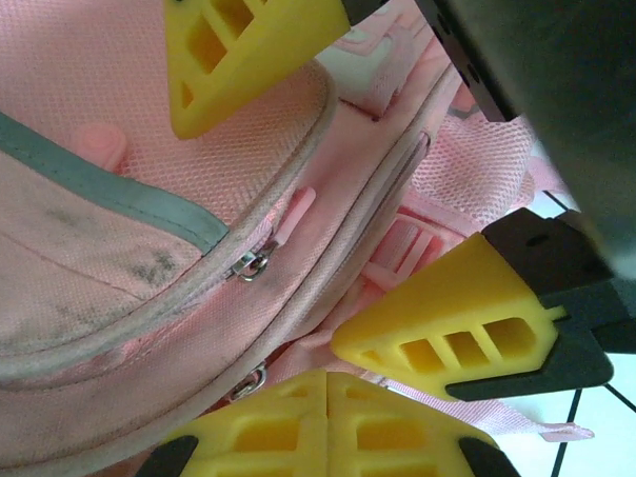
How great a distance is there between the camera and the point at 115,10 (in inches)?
5.62

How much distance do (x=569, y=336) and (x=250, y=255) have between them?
0.265 feet

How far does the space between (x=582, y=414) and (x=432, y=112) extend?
0.19m

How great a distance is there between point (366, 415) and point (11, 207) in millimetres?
102

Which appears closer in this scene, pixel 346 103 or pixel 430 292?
pixel 430 292

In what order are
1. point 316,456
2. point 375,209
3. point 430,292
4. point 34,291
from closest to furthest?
point 316,456 → point 34,291 → point 430,292 → point 375,209

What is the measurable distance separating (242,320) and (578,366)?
85mm

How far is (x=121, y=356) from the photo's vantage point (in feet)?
0.35

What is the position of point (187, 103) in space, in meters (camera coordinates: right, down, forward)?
(-0.034, -0.035, 0.108)

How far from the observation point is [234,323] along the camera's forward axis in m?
0.12

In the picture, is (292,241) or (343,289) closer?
(292,241)

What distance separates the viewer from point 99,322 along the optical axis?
97 millimetres

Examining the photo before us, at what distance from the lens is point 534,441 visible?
0.21m

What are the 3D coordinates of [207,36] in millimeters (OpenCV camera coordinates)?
(-27, -50, 102)

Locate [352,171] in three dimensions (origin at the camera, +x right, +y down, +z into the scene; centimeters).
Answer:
(1.2, -2.4, 14.6)

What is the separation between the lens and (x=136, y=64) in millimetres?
133

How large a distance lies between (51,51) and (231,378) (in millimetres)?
117

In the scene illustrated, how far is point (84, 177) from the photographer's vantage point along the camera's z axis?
11.0 cm

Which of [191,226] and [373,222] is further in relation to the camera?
[373,222]

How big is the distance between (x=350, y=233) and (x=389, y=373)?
4.5 centimetres

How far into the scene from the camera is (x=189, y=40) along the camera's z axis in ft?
0.33

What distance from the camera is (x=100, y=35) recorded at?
13.7 centimetres

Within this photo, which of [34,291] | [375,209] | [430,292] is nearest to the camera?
[34,291]
